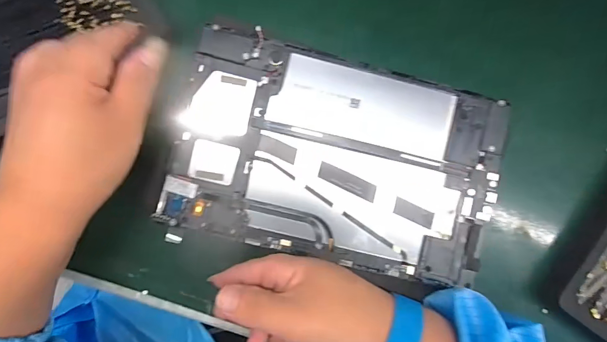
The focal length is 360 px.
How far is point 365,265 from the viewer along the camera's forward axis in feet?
0.888

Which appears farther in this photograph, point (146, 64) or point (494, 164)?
point (494, 164)

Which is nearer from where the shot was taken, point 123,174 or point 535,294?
point 123,174

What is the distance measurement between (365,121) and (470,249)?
0.414ft

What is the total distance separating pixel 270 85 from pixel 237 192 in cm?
8.3

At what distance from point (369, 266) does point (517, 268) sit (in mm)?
137

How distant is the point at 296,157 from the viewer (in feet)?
0.889

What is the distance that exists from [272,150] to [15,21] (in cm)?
20.9

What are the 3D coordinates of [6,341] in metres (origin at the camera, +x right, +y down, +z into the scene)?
(-0.161, 0.092, 0.203)

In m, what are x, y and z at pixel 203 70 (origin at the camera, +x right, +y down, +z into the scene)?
(-0.073, -0.074, 0.273)

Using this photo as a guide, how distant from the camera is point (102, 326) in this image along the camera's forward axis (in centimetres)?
35.1

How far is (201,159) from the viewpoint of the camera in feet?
0.889

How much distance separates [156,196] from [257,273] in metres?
0.094

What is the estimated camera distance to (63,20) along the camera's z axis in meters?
0.271

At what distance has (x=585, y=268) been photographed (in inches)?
10.51

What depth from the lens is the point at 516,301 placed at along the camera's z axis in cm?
29.5

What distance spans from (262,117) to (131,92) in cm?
8.9

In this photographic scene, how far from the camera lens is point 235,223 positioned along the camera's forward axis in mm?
268

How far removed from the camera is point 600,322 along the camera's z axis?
10.73 inches

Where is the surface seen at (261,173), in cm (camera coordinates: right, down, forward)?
(-3.1, 0.2, 27.1)

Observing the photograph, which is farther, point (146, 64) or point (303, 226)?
point (303, 226)
